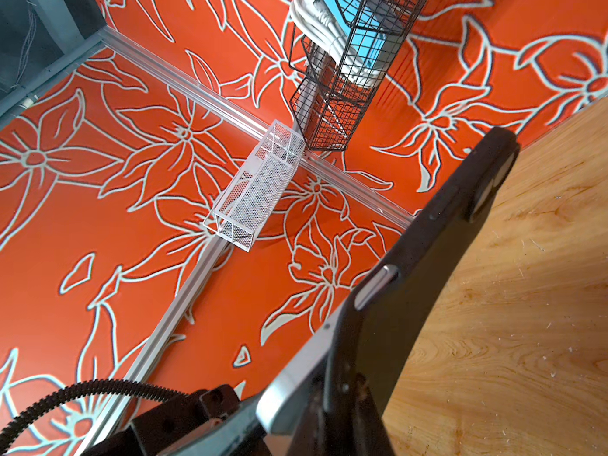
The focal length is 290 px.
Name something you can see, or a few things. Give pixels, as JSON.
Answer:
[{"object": "dark phone case", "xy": [429, 286]}]

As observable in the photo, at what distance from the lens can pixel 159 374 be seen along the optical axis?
632mm

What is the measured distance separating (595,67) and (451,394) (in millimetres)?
457

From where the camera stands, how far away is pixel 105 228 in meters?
0.695

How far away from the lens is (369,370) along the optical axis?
0.104 m

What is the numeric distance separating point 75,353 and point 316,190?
0.599 m

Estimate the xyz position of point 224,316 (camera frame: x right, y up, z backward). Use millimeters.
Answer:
(-171, -183, -684)

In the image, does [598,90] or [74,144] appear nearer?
[598,90]

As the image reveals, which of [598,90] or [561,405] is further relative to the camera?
[598,90]

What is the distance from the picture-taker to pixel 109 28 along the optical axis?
2.675 ft

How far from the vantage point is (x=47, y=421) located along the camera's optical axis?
22.90 inches

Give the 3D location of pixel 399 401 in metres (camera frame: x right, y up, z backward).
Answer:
(0.160, -0.267, -0.473)

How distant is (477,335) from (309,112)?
51.7 cm

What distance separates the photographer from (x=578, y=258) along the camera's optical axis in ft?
0.914

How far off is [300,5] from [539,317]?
48.1cm

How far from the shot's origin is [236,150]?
0.812m

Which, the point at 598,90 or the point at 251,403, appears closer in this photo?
the point at 251,403

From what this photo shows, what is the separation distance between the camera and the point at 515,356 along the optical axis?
0.989 ft
